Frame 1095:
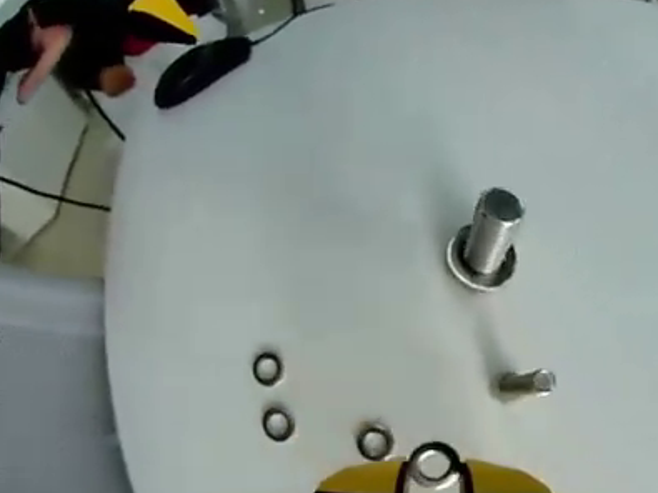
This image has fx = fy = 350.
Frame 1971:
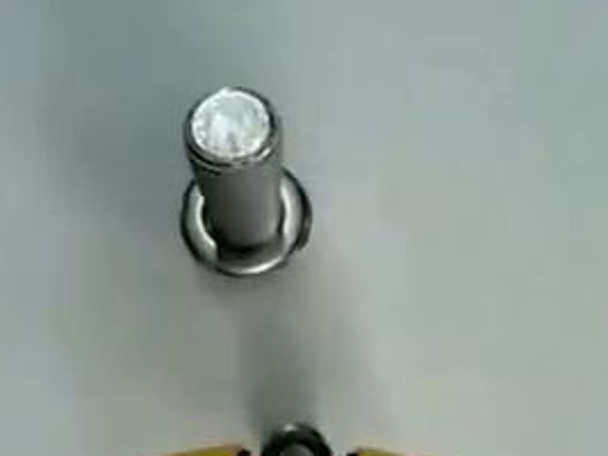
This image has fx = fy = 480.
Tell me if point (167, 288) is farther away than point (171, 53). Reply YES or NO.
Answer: NO.
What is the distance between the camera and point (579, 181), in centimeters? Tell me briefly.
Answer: About 16.6 cm from the camera.
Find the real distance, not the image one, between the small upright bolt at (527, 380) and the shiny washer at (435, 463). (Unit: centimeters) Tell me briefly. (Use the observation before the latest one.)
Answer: roughly 4.6 cm
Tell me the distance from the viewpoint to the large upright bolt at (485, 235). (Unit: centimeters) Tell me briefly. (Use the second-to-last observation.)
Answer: Depth: 13.0 cm.
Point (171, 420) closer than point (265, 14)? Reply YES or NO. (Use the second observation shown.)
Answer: YES.
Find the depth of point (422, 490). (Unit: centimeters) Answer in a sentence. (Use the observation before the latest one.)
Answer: Its depth is about 13.7 cm.
